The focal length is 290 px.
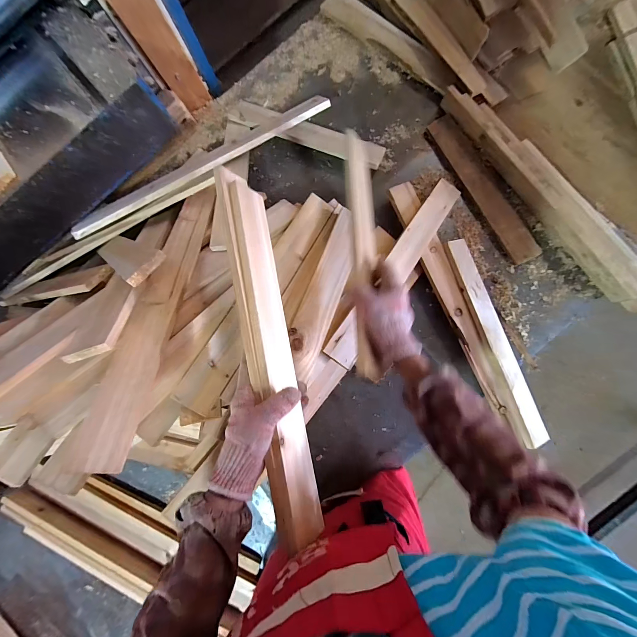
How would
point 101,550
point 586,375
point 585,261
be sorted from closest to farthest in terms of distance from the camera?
point 585,261
point 101,550
point 586,375

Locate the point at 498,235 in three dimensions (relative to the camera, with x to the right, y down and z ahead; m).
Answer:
(0.408, -0.189, 0.649)

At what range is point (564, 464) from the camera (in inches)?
45.82

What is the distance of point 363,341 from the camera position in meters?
0.41

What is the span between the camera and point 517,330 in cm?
62.6

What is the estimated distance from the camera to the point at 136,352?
1.313 ft

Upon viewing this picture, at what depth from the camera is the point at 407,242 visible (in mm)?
608

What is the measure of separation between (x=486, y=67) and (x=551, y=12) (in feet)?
0.42

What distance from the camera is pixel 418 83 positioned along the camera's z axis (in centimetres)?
70.9

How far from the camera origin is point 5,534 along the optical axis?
699mm

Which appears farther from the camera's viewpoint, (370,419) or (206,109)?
(206,109)

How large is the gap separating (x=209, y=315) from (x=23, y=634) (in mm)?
923

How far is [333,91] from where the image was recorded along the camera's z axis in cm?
74.1

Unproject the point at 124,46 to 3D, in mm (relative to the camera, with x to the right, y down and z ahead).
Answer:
(-370, -519, 545)

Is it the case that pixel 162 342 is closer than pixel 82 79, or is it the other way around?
pixel 162 342

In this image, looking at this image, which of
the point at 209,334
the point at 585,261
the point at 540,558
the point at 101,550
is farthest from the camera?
the point at 101,550

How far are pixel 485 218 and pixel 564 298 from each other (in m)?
0.24

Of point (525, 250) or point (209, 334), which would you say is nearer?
point (209, 334)

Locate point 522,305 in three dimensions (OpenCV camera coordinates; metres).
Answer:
(0.451, -0.029, 0.631)

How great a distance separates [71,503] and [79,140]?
0.78 meters

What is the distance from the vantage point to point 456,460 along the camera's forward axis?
1.161 ft

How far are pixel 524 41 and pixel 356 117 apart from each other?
0.38 m

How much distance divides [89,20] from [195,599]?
886 millimetres
